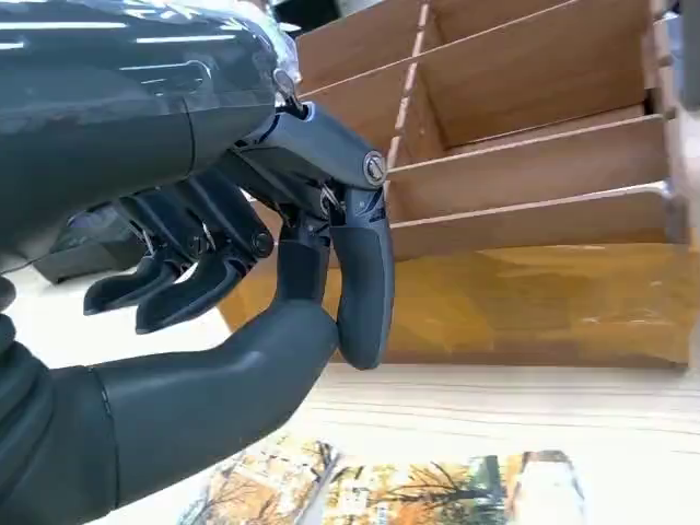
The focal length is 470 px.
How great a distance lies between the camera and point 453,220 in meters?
0.164

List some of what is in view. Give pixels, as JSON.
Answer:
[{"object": "card", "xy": [400, 496]}]

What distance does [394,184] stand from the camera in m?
0.195

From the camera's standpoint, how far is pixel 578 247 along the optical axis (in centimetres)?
15.0

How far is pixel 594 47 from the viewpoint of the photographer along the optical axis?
200 mm

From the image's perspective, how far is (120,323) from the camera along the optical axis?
0.380 m

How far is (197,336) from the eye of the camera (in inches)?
12.28

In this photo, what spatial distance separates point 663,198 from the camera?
133 mm

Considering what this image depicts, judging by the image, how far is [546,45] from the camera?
0.206 metres
